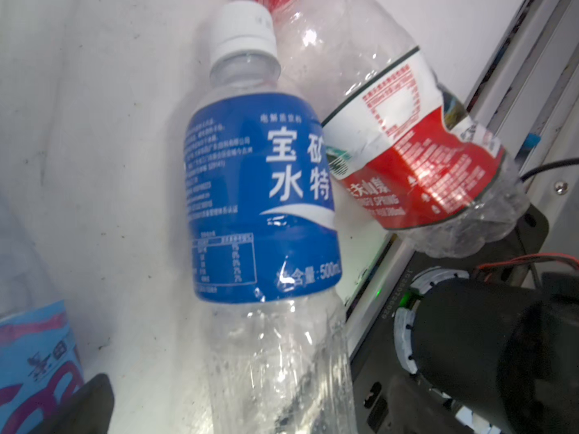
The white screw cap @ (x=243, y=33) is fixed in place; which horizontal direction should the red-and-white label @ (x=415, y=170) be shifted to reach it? left
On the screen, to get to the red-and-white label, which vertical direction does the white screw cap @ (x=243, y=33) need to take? down
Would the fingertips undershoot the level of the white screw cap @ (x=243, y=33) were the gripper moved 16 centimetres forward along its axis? nope
